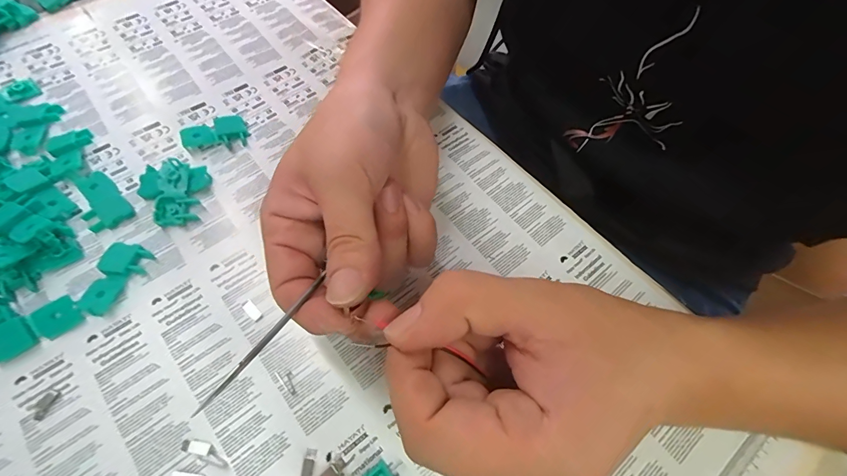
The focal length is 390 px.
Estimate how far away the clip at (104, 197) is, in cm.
25.2
